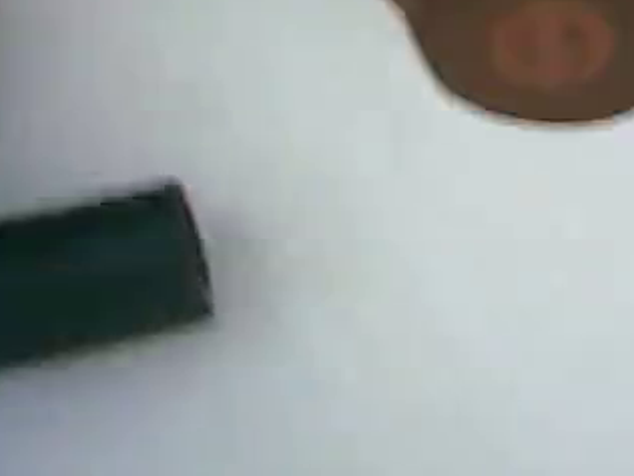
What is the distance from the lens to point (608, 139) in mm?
249

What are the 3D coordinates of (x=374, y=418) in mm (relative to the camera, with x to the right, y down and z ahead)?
(17, 53, 275)

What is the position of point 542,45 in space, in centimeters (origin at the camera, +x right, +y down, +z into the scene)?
(1.7, -1.4, 6.7)

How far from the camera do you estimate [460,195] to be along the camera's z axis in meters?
0.26

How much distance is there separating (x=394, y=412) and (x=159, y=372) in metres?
0.07

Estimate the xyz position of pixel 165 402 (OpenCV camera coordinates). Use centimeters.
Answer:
(-4.5, 4.9, 27.7)

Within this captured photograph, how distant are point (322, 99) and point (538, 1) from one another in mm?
187

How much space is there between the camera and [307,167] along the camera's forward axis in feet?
0.84

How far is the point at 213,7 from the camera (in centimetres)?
24.3

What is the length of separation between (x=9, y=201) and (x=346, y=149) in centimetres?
9.8

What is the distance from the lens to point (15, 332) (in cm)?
20.9

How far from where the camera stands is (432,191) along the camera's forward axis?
25.5 cm

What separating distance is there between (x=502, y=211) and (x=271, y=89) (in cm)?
7.3

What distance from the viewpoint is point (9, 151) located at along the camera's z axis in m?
0.26

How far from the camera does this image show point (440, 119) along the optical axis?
0.25 m

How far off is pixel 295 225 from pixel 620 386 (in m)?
0.10

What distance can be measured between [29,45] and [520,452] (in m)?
0.18

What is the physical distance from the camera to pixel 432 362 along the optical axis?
0.884 ft
